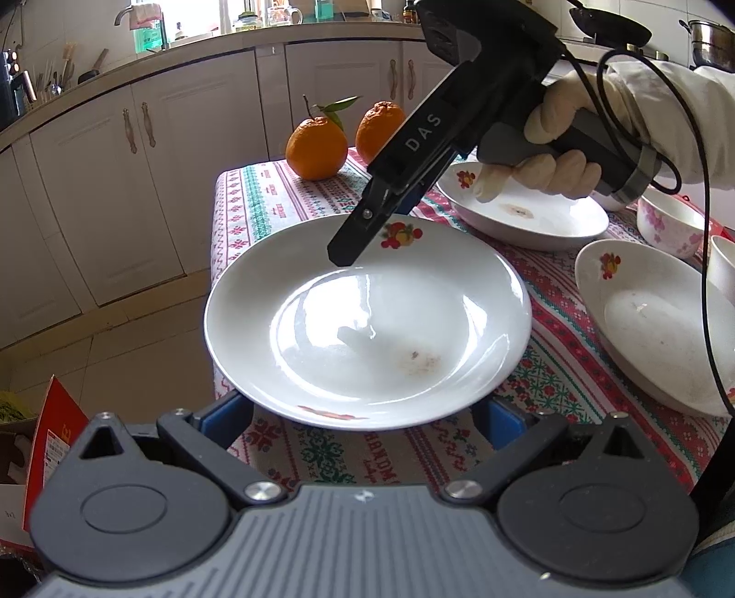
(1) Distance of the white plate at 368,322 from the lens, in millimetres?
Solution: 203 mm
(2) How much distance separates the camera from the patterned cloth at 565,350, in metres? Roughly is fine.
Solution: 0.18 m
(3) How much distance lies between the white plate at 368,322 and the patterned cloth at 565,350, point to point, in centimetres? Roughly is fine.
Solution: 12 cm
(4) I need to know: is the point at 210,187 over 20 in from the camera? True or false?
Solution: true
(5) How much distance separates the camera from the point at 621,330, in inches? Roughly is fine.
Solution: 8 in
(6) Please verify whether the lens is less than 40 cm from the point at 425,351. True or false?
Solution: true
